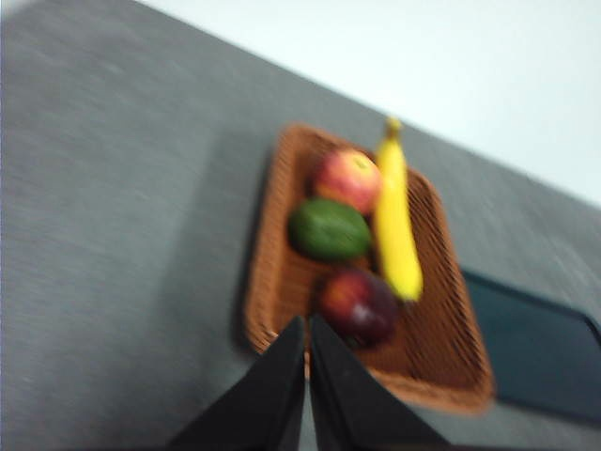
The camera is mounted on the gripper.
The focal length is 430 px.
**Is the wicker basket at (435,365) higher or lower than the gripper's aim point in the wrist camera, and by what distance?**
161mm down

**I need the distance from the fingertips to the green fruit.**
250mm

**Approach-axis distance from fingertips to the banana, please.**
301mm

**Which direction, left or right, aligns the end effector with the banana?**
Right

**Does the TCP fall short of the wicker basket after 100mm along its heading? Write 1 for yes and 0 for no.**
1

